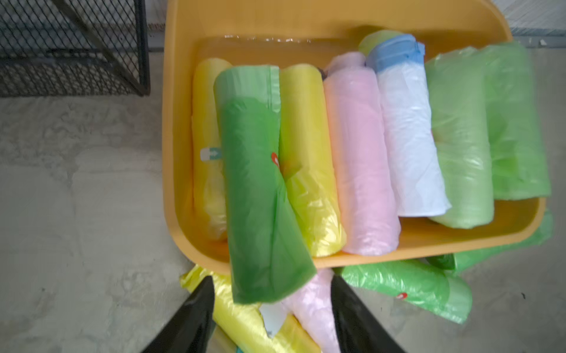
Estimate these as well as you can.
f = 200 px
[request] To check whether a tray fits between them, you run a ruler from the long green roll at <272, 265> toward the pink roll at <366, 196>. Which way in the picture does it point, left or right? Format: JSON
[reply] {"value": "right"}
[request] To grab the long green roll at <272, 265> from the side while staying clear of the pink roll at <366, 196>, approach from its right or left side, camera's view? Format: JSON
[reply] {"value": "left"}
